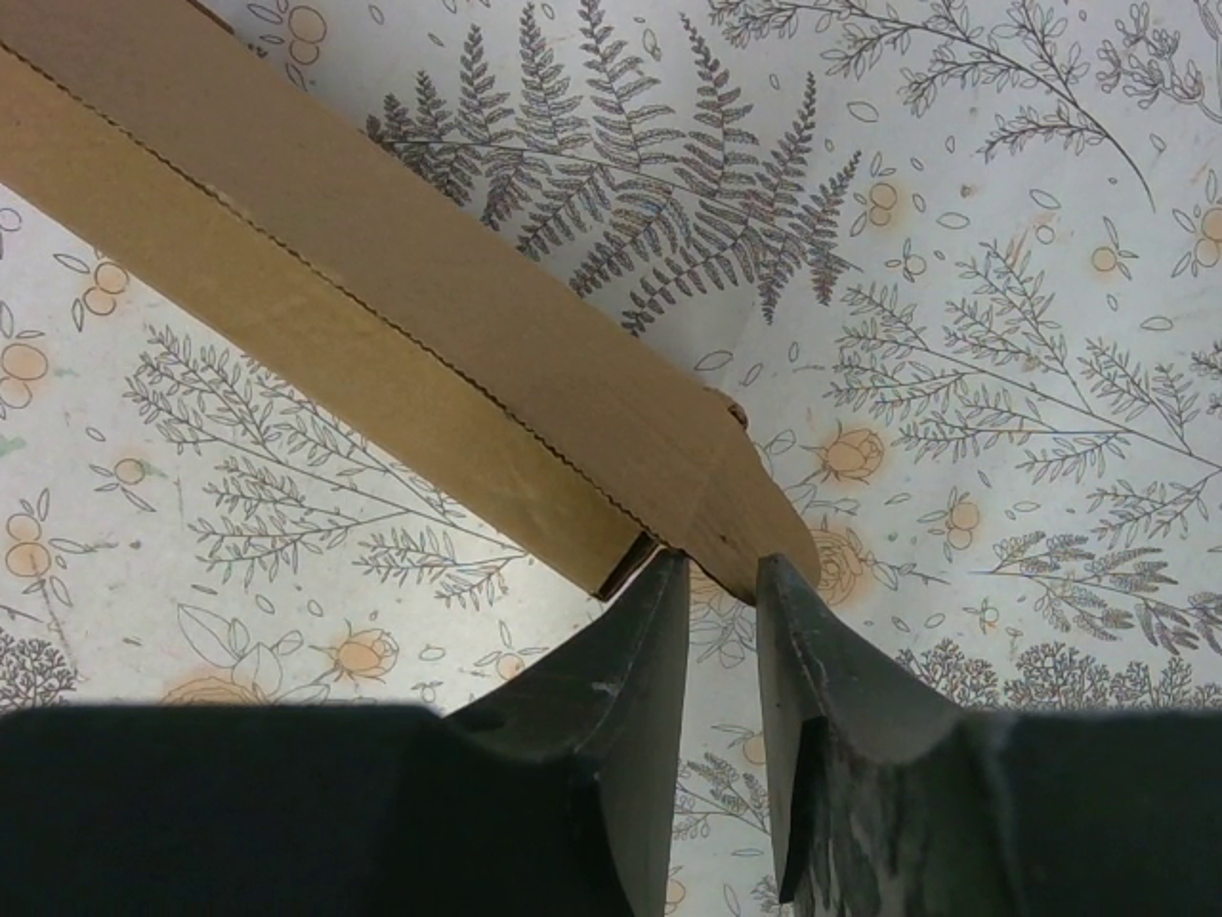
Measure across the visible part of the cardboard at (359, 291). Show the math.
Physical size ≈ 4.8 cm
Edge pixels: (296, 383), (430, 191)
Apparent size = √((430 - 296)² + (383 - 191)²) = 234 px
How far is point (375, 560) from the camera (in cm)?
26.5
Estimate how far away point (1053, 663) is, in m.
0.29
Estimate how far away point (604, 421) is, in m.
0.16
